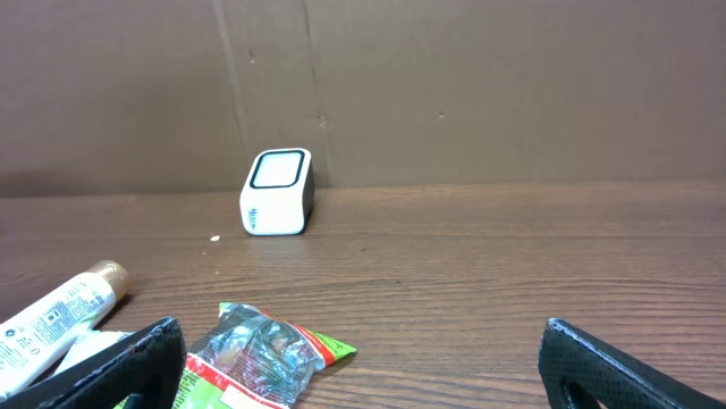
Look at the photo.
<question>In this image, is the white tube at (39, 334) less than 35 inches from the tips of the fingers? Yes or no?</question>
<answer>yes</answer>
